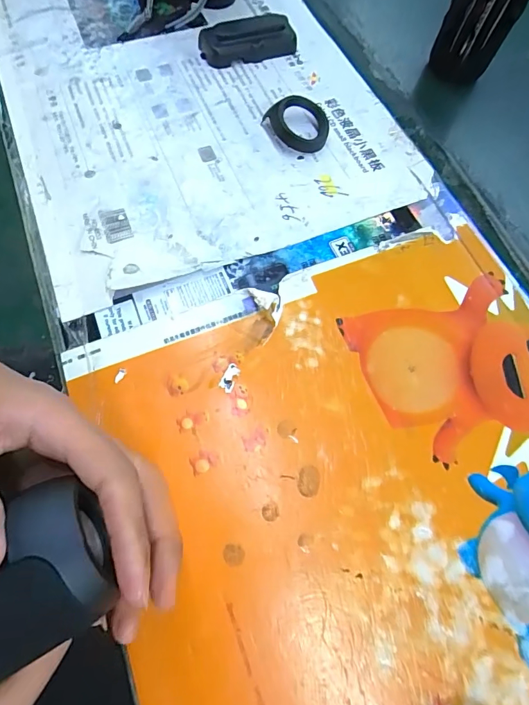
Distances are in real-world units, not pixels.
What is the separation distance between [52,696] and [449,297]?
0.423 metres

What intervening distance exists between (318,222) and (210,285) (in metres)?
0.115

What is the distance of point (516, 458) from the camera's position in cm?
31.0

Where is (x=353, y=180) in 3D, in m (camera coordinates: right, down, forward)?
(0.086, -0.167, 0.386)

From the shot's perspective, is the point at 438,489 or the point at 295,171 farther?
the point at 295,171

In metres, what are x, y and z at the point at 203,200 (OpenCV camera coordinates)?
(-0.056, -0.140, 0.367)

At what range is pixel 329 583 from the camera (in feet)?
0.912

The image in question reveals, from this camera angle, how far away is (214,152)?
1.275 feet

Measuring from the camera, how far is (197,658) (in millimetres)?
260

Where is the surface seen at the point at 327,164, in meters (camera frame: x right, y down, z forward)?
(0.061, -0.185, 0.392)

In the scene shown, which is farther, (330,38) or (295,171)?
(330,38)

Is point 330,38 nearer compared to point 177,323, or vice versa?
point 177,323

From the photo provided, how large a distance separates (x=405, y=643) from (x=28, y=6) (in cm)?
71.5

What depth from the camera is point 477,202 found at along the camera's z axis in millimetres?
389

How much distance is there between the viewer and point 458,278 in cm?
35.7

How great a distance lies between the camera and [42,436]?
0.679 ft

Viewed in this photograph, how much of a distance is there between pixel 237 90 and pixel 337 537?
0.432 meters

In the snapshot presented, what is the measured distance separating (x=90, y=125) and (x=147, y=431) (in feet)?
1.023

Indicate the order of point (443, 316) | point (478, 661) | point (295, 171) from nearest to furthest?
point (478, 661) → point (443, 316) → point (295, 171)

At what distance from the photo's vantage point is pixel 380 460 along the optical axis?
30.4 centimetres

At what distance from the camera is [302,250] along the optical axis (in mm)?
359

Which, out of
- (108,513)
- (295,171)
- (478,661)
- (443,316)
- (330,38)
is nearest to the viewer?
(108,513)

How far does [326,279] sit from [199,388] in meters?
0.138
